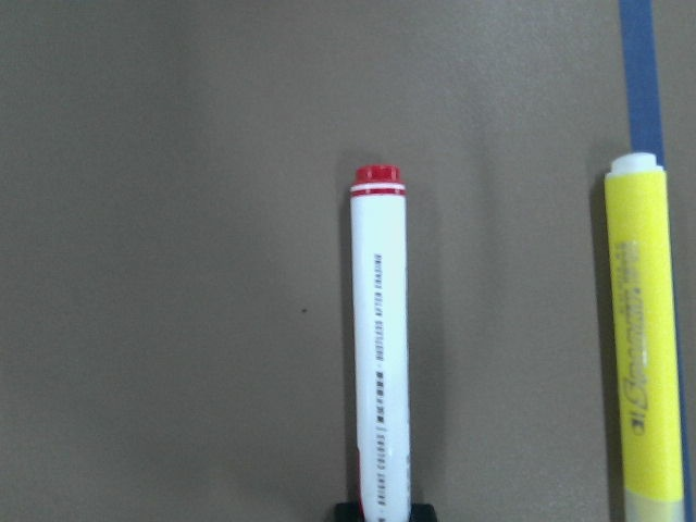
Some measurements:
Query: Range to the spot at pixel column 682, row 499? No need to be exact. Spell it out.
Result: Six inches.
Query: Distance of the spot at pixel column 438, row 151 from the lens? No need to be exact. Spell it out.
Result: Six inches.
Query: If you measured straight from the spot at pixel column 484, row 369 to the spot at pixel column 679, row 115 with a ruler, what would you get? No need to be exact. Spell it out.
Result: Four inches.
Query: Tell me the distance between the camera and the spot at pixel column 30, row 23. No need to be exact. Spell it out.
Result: Six inches.
